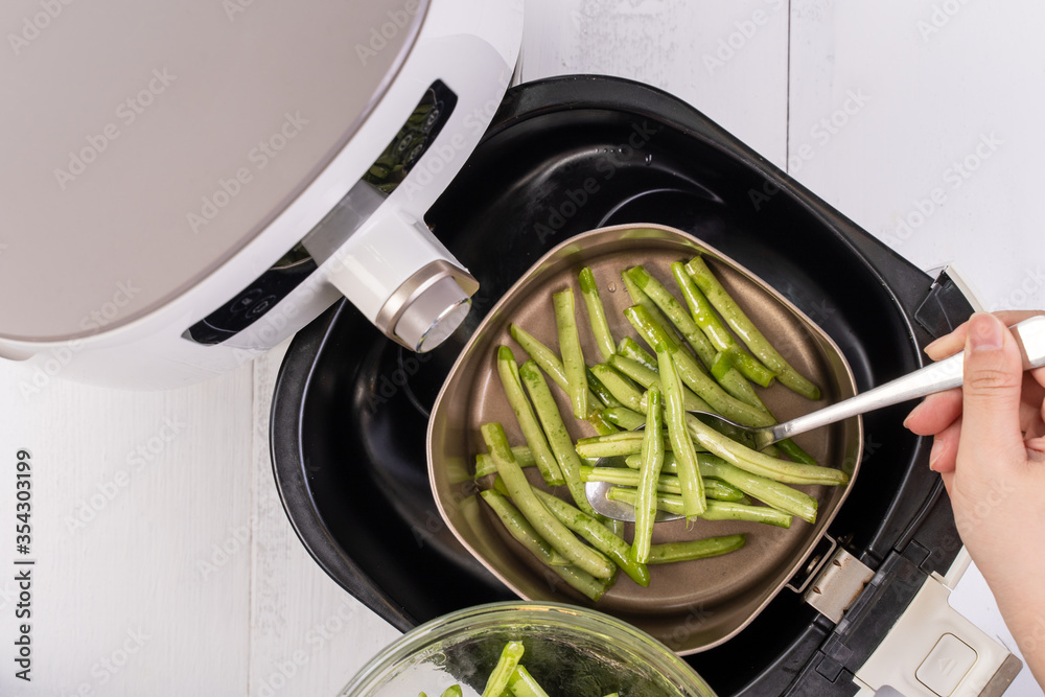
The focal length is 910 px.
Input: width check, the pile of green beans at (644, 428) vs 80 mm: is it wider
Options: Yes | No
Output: Yes
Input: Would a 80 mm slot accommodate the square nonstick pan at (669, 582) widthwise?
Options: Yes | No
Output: No
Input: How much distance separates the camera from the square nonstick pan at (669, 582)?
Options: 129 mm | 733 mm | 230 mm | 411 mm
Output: 411 mm
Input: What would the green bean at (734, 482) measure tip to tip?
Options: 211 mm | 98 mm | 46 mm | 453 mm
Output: 98 mm
